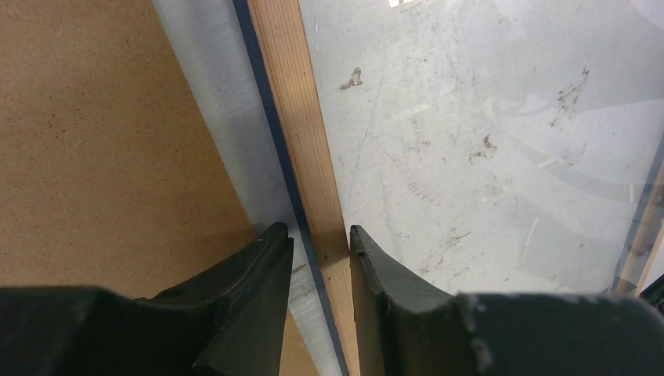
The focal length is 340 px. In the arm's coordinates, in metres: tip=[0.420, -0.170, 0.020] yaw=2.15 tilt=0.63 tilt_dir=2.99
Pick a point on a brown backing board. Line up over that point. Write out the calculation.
Brown backing board: pixel (123, 217)
Going straight down, the gripper lands at: (318, 230)
Error right in the image ≈ -0.072 m
Error up in the image ≈ 0.022 m
Image right, in the arm's axes = (cos(yaw), sin(yaw)) = (cos(2.15), sin(2.15)) = (-0.547, 0.837)
Image up, in the arm's axes = (-sin(yaw), cos(yaw)) = (-0.837, -0.547)
Move = error right · image right + error up · image up = -0.072 · (-0.547, 0.837) + 0.022 · (-0.837, -0.547) = (0.021, -0.072) m
Target = tip + move = (0.420, -0.170) + (0.021, -0.072) = (0.441, -0.242) m
Distance to move = √(0.021² + (-0.072)²) = 0.075 m
Already lined up (within 0.02 m)? 0.075 ≥ 0.02, so no
